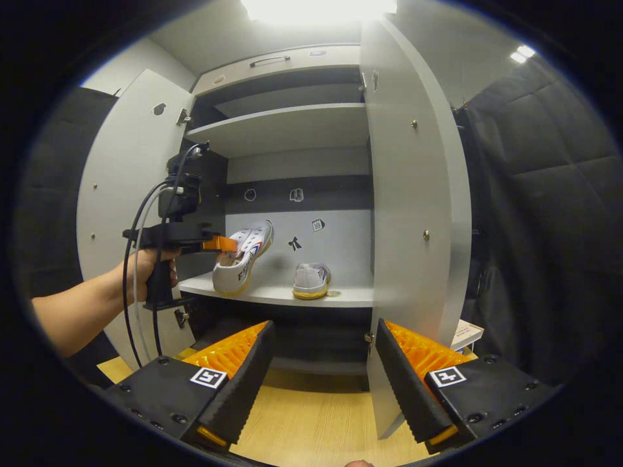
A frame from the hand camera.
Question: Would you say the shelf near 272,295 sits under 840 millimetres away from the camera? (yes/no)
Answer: Yes.

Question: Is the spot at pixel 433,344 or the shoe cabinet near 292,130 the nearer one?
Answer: The spot at pixel 433,344.

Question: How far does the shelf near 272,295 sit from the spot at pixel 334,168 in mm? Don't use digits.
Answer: Four hundred fifty-eight millimetres.

